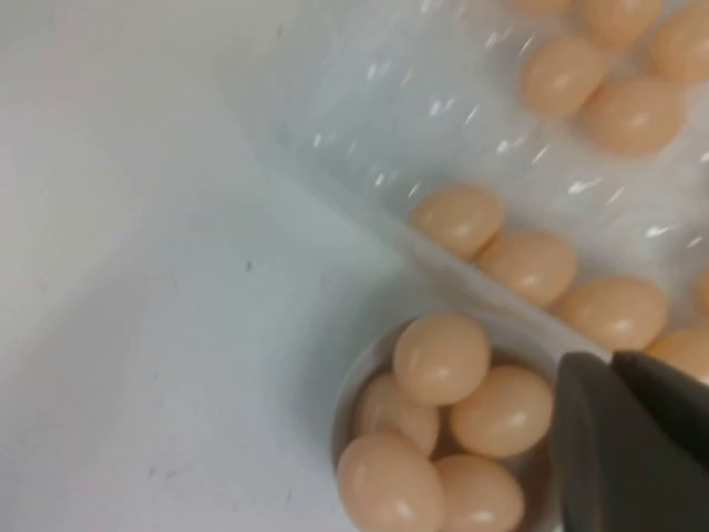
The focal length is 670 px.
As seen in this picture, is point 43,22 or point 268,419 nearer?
point 268,419

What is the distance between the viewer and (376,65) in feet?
1.429

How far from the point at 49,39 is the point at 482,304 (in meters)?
0.374

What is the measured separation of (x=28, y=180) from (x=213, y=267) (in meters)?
0.154

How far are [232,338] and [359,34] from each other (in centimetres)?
21.5

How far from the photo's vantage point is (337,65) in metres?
0.441

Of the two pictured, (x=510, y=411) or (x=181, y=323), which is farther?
(x=181, y=323)

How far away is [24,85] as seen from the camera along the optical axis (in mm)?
489

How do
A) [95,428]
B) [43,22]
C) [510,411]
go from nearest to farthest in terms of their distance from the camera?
[510,411] < [95,428] < [43,22]

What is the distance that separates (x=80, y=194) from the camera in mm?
452

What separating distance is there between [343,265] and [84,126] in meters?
0.214

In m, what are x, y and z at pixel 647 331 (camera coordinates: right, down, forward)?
(0.147, 0.028, 0.328)

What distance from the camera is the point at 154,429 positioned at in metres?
0.392

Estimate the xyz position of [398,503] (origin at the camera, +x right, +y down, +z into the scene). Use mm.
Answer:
(23, 101, 294)

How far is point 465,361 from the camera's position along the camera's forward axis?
311 mm

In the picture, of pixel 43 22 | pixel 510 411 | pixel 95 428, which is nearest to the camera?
pixel 510 411

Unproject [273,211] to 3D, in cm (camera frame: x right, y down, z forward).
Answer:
(-4.6, -4.0, 42.2)

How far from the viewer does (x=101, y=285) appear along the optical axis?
427 millimetres

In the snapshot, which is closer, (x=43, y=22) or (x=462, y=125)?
(x=462, y=125)

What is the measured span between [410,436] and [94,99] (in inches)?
12.94

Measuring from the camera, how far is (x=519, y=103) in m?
0.409

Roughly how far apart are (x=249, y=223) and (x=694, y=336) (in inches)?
10.08

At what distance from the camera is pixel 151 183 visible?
44.4 cm
